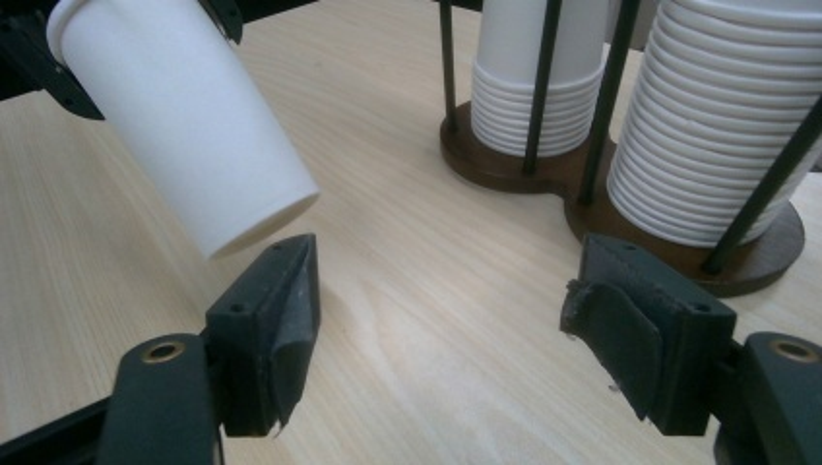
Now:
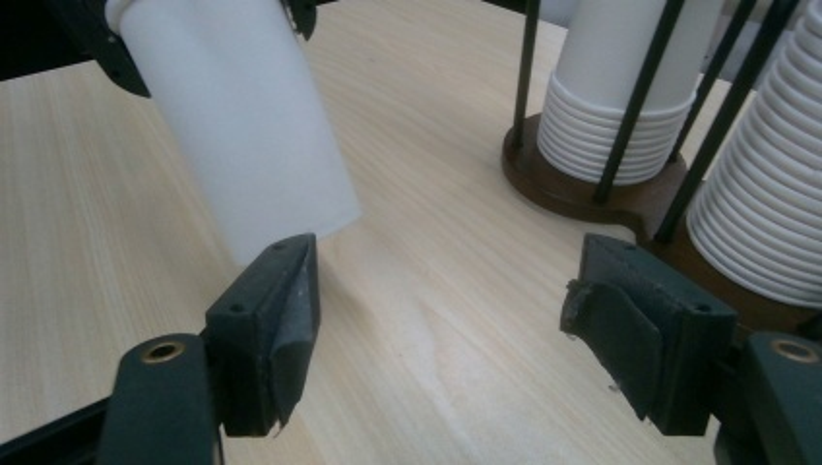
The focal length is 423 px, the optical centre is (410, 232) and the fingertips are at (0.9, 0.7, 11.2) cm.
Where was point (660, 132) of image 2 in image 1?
[573, 104]
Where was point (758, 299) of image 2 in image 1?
[667, 244]
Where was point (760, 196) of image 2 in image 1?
[657, 152]
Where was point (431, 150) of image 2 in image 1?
[374, 142]
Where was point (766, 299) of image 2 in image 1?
[673, 244]
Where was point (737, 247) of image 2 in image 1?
[644, 199]
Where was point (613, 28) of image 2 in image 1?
[517, 8]
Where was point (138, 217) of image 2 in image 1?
[94, 232]
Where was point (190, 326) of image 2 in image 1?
[149, 328]
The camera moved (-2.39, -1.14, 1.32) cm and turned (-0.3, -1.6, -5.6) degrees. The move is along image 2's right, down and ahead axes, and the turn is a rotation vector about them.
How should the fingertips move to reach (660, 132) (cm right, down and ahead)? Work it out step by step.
Match in image 1: (573, 104)
Lens distortion: small
With the camera's turn undone = (573, 104) rotated by (0.3, 1.6, 5.6) degrees = (599, 117)
Parallax in x = 599 − 660 = -61 px
Pixels from centre = 599 − 410 = 189 px
Depth = (focal length × move right − pixels from centre × move ahead) / parallax = (423 × (-2.39) − 189 × 1.32) / (-61) = (-1010.97 − 249.48) / (-61) = -1260.45 / (-61) = 20.7 cm
Right of the camera = (x − centre x) × depth / focal length = (660 − 410) × 20.7 / 423 = 12.2 cm
Down from the camera = (y − centre y) × depth / focal length = (132 − 232) × 20.7 / 423 = -4.9 cm
Offset = (right, down, depth) − fingertips = (12.2, -4.9, 20.7) − (0.9, 0.7, 11.2) = (11.3, -5.6, 9.5) cm
Would the fingertips close on that exact spot? no
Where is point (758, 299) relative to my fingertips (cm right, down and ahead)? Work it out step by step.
Match in image 1: (667, 244)
Lens distortion: small
With the camera's turn undone = (667, 244) rotated by (0.3, 1.6, 5.6) degrees = (681, 268)
Parallax in x = 681 − 758 = -77 px
Pixels from centre = 681 − 410 = 271 px
Depth = (focal length × move right − pixels from centre × move ahead) / parallax = (423 × (-2.39) − 271 × 1.32) / (-77) = (-1010.97 − 357.72) / (-77) = -1368.69 / (-77) = 17.8 cm
Right of the camera ≈ 14.8 cm
Down from the camera ≈ 2.8 cm
Offset = (right, down, depth) − fingertips = (14.8, 2.8, 17.8) − (0.9, 0.7, 11.2) = (13.9, 2.1, 6.6) cm
Would the fingertips close on that exact spot? no
